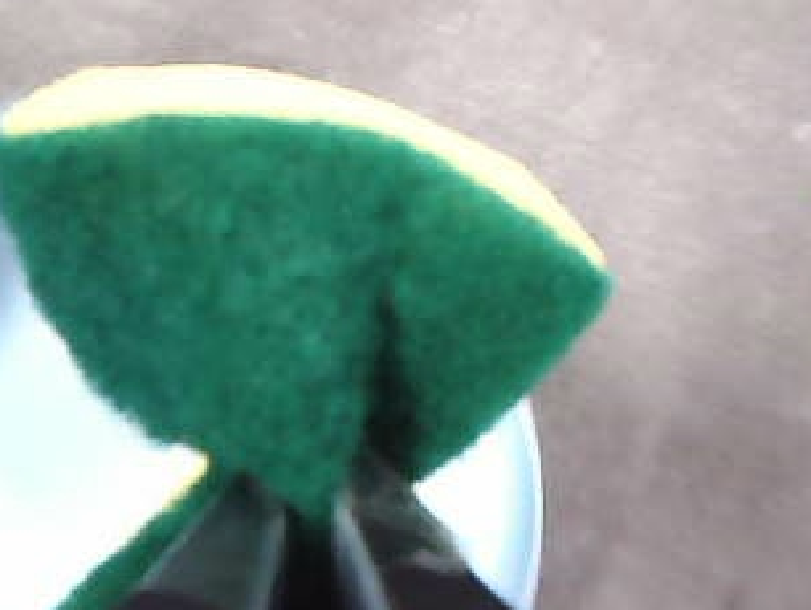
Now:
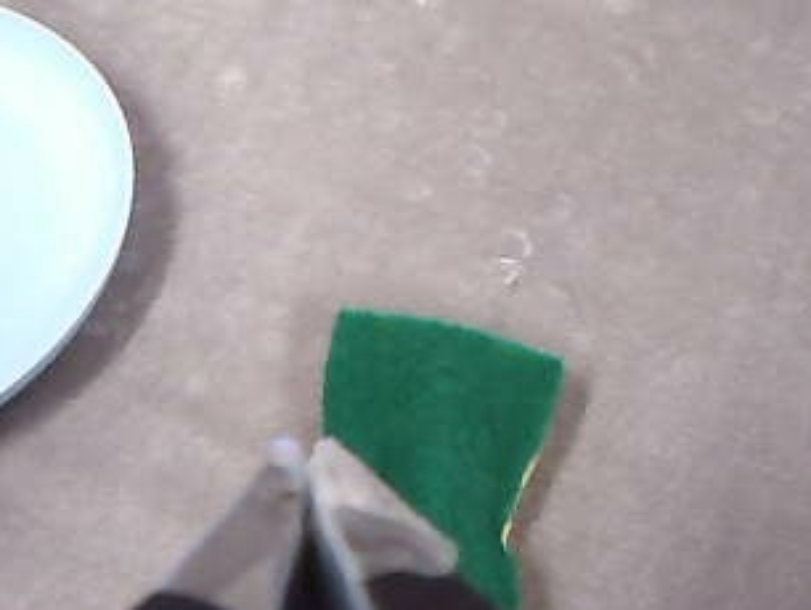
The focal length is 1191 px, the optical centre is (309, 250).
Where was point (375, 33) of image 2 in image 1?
[743, 178]
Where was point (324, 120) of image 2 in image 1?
[681, 297]
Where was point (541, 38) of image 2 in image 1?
out of view
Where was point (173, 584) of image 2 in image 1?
on the gripper
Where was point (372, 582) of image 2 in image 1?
on the gripper
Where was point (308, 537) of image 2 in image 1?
on the gripper
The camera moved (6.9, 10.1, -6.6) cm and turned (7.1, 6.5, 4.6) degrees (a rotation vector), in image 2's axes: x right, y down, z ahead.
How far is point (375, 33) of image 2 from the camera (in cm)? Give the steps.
In image 1: (743, 178)
Lens distortion: small
Without the rotation = (743, 178) rotated by (-7.1, -6.5, -4.6) degrees = (594, 298)
Parallax in y = 298 − 33 = 265 px
Pixels from centre = 298 − 250 = 48 px
Depth = (focal length × move down − pixels from centre × move ahead) / parallax = (1191 × 10.1 − 48 × (-6.6)) / 265 = (12029.1 − (-316.8)) / 265 = 12345.9 / 265 = 46.6 cm
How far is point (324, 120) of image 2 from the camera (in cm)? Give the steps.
In image 1: (681, 297)
Lens distortion: small
Without the rotation = (681, 297) rotated by (-7.1, -6.5, -4.6) degrees = (549, 419)
Parallax in y = 419 − 120 = 299 px
Pixels from centre = 419 − 250 = 169 px
Depth = (focal length × move down − pixels from centre × move ahead) / parallax = (1191 × 10.1 − 169 × (-6.6)) / 299 = (12029.1 − (-1115.4)) / 299 = 13144.5 / 299 = 44.0 cm
